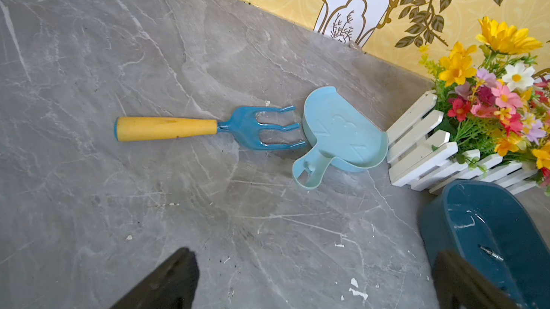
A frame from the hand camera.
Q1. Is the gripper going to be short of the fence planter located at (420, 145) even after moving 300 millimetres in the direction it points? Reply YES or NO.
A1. NO

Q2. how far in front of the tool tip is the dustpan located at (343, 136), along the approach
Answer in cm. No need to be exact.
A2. 28 centimetres

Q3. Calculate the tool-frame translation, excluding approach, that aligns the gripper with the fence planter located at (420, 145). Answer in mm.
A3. 149 millimetres right, 94 millimetres down

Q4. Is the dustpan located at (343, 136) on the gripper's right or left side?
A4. right

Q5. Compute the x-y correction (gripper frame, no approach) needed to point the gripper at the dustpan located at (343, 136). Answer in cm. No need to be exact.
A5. 5 centimetres right, 11 centimetres down

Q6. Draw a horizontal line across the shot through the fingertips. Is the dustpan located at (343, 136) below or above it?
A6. above

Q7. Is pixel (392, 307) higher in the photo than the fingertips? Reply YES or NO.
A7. NO

